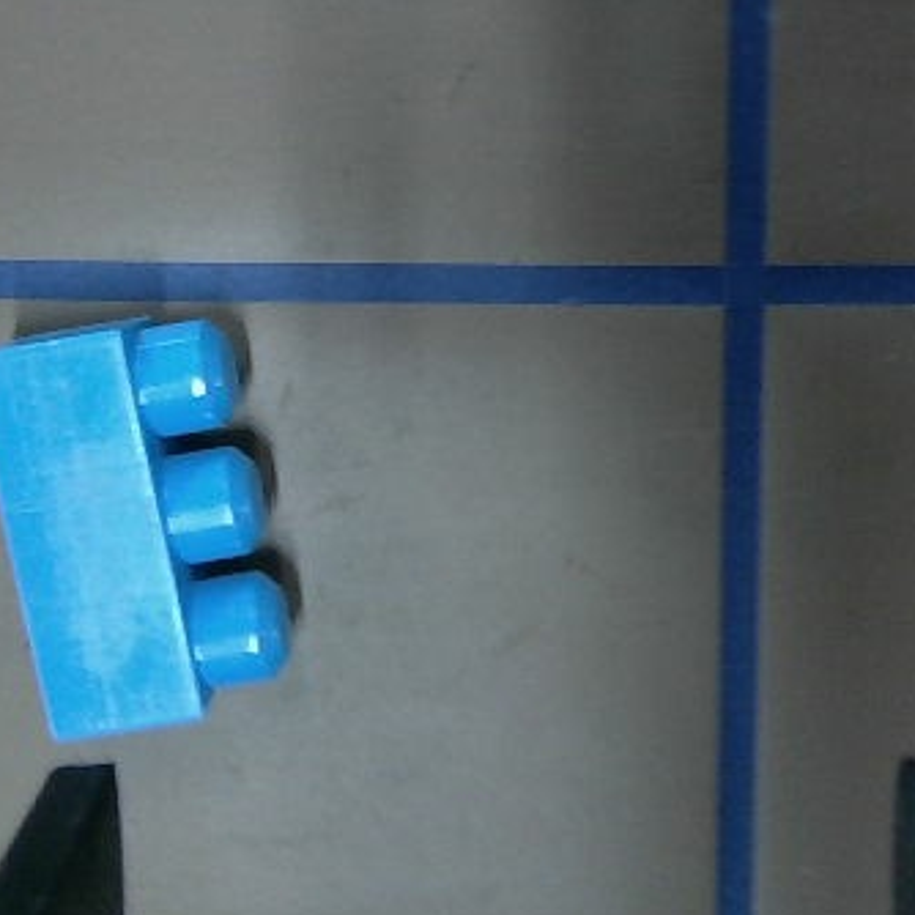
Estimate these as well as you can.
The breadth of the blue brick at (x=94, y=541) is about 61 mm.
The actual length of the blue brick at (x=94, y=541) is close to 95 mm.
